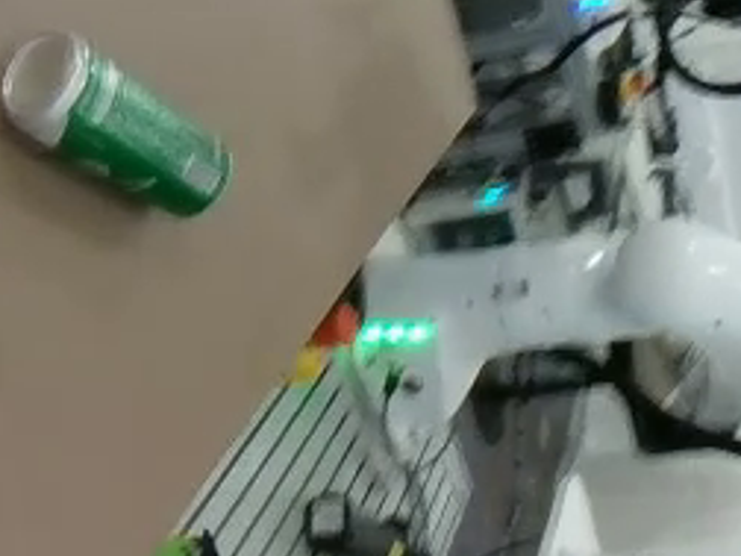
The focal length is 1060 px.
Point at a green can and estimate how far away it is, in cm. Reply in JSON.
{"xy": [69, 95], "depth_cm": 46.4}
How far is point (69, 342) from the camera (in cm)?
49.7
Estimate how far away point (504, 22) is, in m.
2.88
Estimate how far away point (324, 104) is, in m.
0.82
